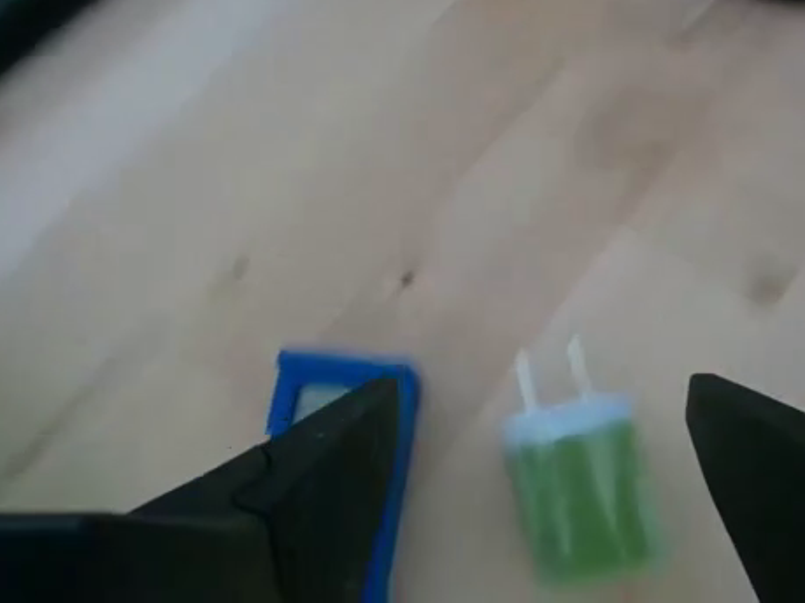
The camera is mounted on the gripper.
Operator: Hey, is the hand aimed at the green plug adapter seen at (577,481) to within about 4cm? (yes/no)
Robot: yes
